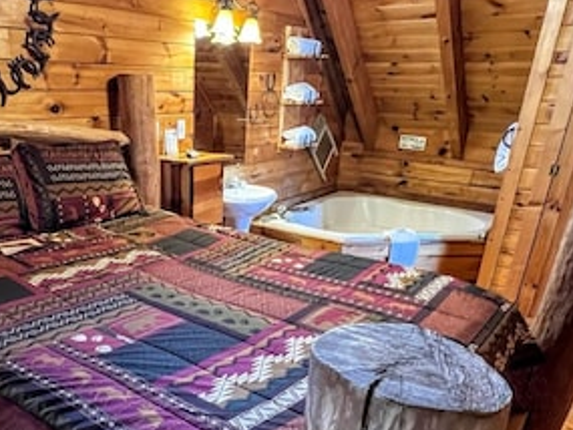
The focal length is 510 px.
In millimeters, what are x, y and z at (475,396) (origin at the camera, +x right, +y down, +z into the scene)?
(176, 179, 509)

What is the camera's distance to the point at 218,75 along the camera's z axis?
3568mm

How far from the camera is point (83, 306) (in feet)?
4.55

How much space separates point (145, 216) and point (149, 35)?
1094 mm

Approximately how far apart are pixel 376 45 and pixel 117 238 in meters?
2.84

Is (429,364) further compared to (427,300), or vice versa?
(427,300)

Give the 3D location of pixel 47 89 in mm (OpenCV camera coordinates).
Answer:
(-1147, -581, 2420)

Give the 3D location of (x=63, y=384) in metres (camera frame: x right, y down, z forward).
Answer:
(-0.48, 0.36, 0.98)

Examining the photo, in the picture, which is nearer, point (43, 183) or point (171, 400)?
point (171, 400)

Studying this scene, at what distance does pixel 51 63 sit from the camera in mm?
2435

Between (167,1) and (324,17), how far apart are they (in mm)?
1497

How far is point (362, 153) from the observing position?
16.2 ft

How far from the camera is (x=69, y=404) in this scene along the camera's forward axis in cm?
93

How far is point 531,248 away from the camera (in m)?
3.28

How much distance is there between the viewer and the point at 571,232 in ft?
5.01

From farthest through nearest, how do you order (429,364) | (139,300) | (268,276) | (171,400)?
(268,276) > (139,300) > (171,400) > (429,364)

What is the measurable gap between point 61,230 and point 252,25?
1.88m

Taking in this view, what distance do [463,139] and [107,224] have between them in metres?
3.16

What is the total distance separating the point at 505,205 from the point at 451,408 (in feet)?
10.3

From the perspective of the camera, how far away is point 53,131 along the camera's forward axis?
7.64ft

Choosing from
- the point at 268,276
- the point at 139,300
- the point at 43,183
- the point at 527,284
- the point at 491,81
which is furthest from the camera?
the point at 491,81

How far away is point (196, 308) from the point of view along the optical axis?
1.46 m

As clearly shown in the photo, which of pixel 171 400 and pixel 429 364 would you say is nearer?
pixel 429 364
